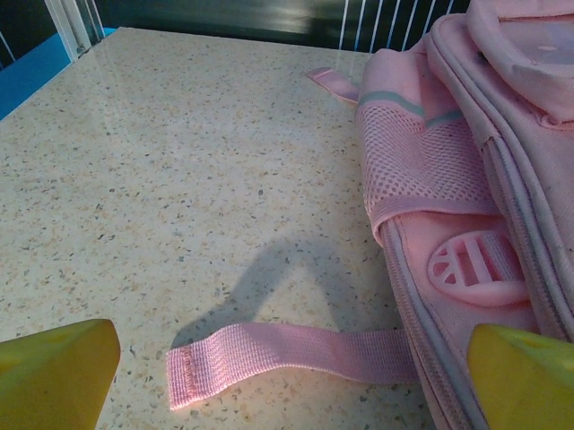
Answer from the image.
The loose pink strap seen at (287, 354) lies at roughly 16.0 cm from the camera.
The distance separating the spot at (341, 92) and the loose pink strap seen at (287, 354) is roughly 25.3 cm.
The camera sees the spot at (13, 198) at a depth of 22.2 cm.
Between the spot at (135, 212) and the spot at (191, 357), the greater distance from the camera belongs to the spot at (135, 212).
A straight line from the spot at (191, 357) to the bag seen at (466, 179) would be 15.7 cm long.
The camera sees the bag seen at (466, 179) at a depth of 17.2 cm.
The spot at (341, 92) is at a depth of 33.1 cm.
